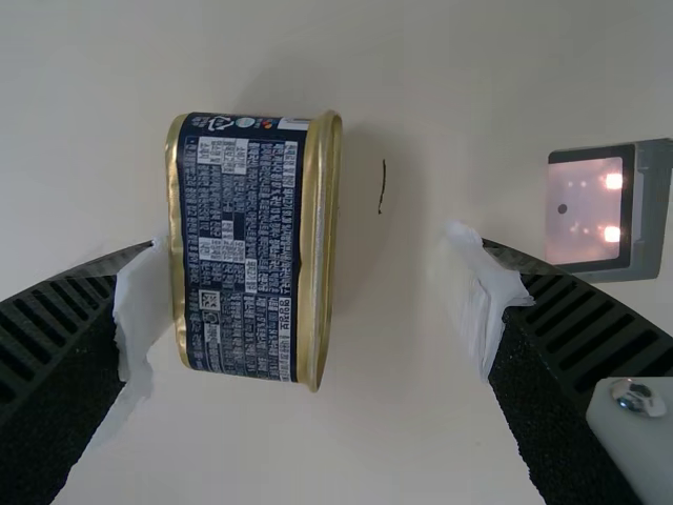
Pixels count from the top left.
Input: I want to know how far the scanner-side @ [585, 210] is from point [551, 124]. Round it. Say it as you would aloud.
Output: Four centimetres.
Input: Seen from the camera, which is farther off, the can @ [239, 246] or the scanner-side @ [585, 210]?
Output: The scanner-side.
Input: Need depth of point [514, 173] from the camera. Round it. Say it as you would aloud.
Output: Seventeen centimetres.
Input: How much extra distance from the camera does the table @ [421, 447] have compared with point [551, 124]? Round it. Say it as you would aloud.
Output: Five centimetres.
Input: Relative to the camera, is point [59, 172] nearer than point [268, 484]? (Y/N)
Output: Y.
Input: If I'm looking through this camera, how far away is point [434, 357]? Round it. Say it as you would aloud.
Output: Twenty centimetres.
Input: Say the depth of point [15, 255]. Round it. Say it as you would aloud.
Output: Nineteen centimetres.
Input: How far from the camera would you say point [45, 196] is? Round it. Say it as you would aloud.
Output: Eighteen centimetres.
